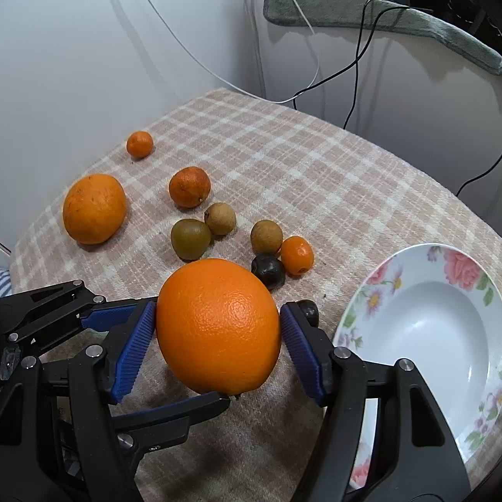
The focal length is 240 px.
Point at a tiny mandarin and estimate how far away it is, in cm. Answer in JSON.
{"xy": [296, 251], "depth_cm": 16.1}
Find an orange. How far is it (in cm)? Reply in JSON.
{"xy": [217, 316], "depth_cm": 9.7}
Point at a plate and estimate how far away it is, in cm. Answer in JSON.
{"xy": [414, 286], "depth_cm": 12.2}
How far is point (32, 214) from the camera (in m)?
0.30
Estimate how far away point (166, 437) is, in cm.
6.7
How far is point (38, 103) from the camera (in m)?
0.22
